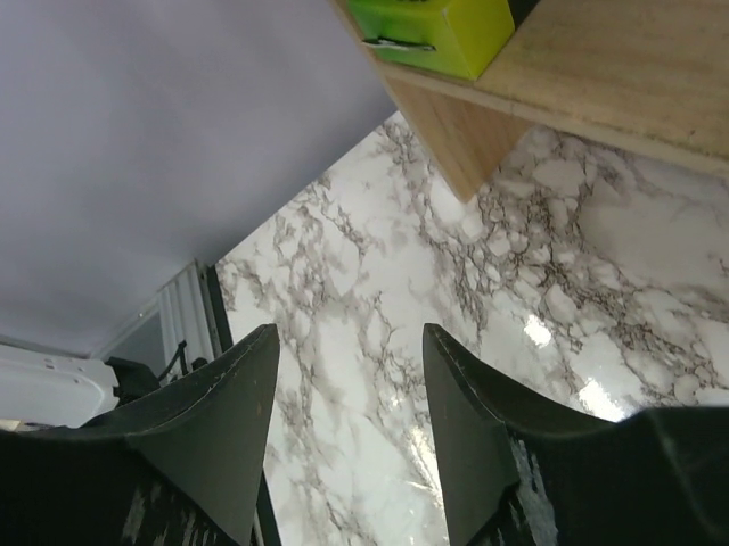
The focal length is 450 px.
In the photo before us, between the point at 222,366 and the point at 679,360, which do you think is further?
the point at 679,360

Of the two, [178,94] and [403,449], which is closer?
[403,449]

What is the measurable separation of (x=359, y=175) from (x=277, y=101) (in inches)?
5.96

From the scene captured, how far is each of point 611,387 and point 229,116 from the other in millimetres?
551

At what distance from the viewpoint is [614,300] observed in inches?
15.44

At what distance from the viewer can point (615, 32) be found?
0.815 feet

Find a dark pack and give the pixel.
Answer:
(521,9)

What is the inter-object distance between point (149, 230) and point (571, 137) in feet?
1.96

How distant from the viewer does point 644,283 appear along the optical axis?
1.265ft

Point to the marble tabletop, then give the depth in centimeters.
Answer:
(376,341), 50.4 centimeters

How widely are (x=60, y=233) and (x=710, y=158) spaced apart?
73.2 centimetres

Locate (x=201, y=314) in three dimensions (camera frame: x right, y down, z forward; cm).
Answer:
(-25.7, 6.1, 68.9)

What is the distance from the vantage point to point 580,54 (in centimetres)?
25.4

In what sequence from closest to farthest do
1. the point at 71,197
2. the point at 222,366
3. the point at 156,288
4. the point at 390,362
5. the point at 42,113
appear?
the point at 222,366 → the point at 390,362 → the point at 42,113 → the point at 71,197 → the point at 156,288

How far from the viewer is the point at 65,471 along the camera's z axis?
0.05 m

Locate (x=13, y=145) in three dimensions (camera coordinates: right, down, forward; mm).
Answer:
(-423, -156, 528)

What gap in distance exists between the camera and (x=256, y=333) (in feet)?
0.44

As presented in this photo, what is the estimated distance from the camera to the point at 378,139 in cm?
64.7

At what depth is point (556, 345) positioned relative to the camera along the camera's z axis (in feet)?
1.32
